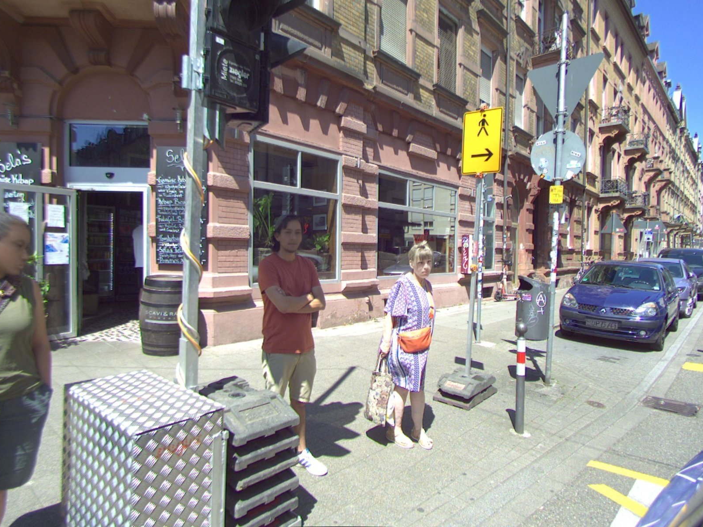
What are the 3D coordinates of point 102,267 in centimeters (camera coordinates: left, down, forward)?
(545, 9, 939)

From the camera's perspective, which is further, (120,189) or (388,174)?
(388,174)

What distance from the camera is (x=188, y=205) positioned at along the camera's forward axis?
235 inches

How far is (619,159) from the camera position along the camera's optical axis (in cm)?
2483

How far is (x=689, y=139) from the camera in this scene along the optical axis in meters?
48.7

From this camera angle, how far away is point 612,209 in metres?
24.1

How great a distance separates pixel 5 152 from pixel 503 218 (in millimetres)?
12124

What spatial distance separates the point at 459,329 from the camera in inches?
316

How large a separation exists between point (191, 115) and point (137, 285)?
376cm

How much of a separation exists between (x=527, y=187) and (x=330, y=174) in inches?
380

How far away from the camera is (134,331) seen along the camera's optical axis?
5.29 m

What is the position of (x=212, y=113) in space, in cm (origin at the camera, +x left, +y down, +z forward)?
(71, -74, 221)

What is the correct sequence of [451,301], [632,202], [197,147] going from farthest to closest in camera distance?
[632,202], [451,301], [197,147]

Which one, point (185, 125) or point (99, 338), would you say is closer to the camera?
point (185, 125)

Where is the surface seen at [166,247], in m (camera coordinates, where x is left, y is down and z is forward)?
(0.89, -0.08, 2.07)

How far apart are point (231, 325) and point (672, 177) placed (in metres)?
43.3

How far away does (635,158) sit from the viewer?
1088 inches

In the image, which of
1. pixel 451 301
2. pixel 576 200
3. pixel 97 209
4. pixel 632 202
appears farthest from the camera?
pixel 632 202

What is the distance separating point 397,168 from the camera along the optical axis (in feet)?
31.3

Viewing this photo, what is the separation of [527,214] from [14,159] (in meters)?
14.3

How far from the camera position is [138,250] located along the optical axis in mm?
6237

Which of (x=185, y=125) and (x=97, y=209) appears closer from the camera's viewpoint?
(x=185, y=125)

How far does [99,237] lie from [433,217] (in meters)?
8.35
